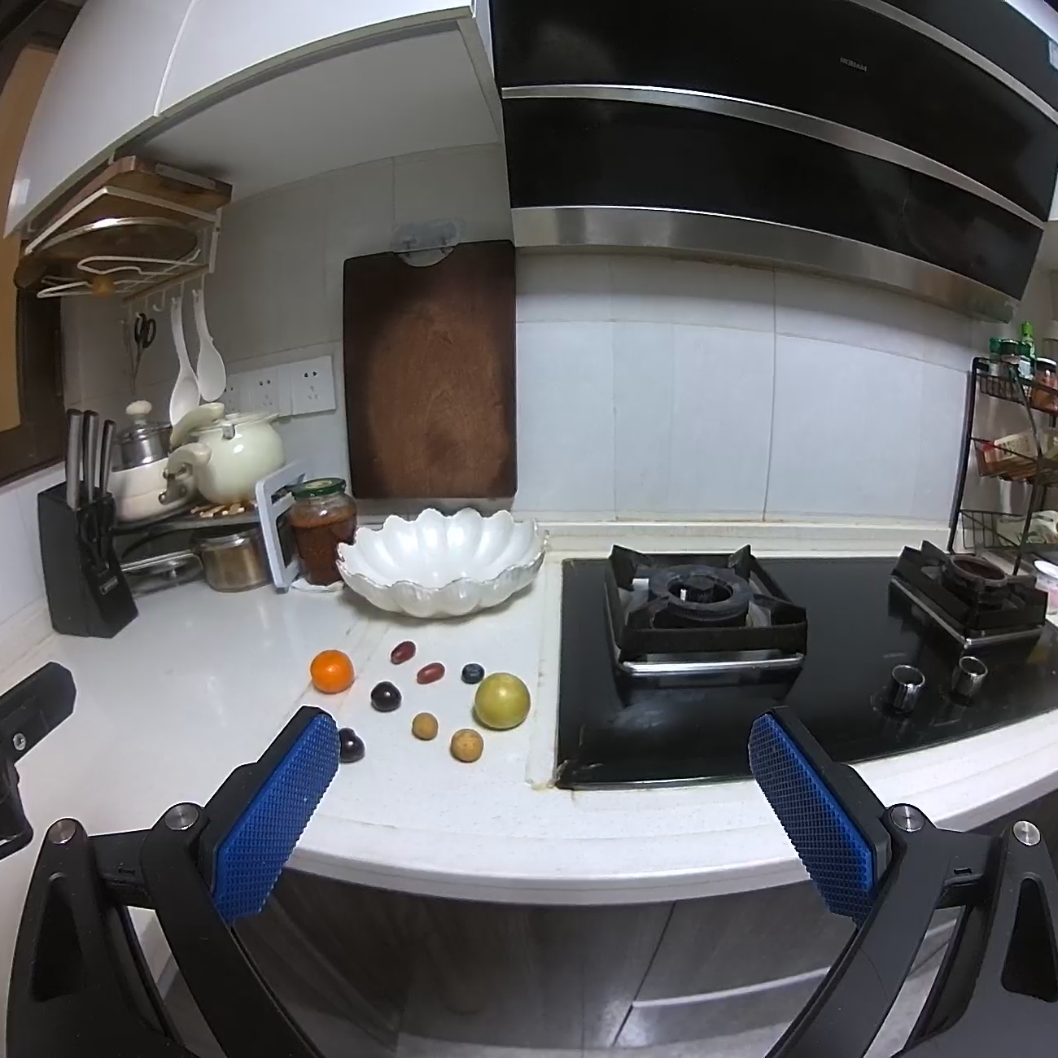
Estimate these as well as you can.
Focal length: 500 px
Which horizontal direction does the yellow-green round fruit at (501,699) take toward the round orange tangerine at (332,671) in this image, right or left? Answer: Left
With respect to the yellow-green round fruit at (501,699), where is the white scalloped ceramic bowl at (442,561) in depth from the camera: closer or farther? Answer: Farther
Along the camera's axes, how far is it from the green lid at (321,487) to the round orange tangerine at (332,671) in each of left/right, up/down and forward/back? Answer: Right by 10.7 centimetres, down by 20.9 centimetres, back by 20.5 centimetres
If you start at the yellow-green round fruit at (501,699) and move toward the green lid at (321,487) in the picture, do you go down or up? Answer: Up
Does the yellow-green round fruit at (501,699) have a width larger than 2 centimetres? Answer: Yes
